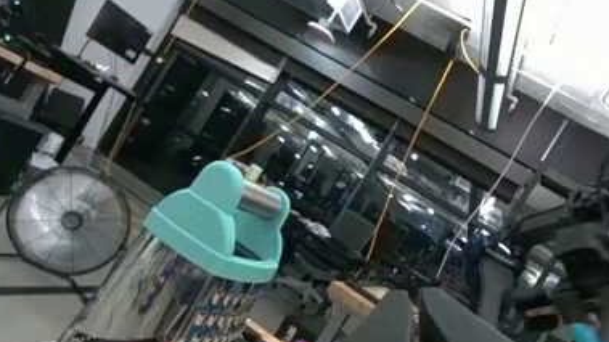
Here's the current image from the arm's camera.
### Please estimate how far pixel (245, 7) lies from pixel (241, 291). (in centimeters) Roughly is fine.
545

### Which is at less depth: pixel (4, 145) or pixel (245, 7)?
pixel (4, 145)

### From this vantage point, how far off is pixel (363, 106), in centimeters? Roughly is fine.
517

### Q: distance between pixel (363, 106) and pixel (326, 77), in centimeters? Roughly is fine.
48

